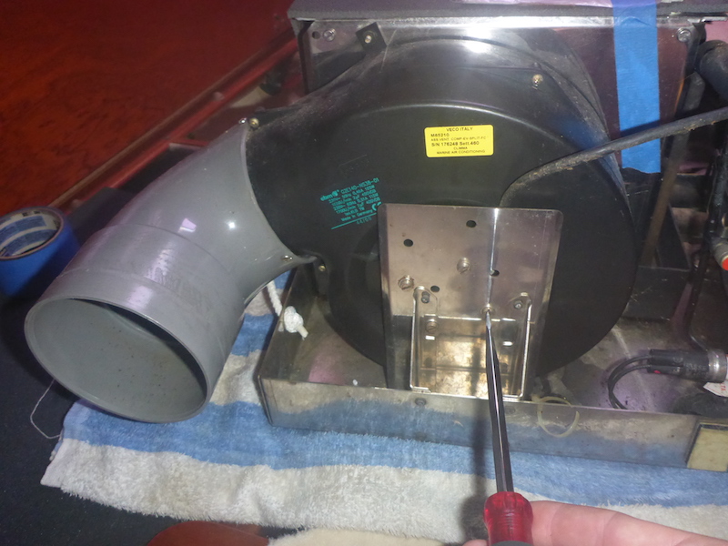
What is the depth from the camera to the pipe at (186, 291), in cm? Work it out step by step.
Opposite edges: (248, 125), (43, 369)
Real size across the view ≈ 21.7 cm
Size in the image = √((248 − 43)² + (369 − 125)²) = 319 px
Focal length ≈ 590 px
Depth = focal length × real size / size in the image = 590 × 21.7 / 319 = 40.1 cm
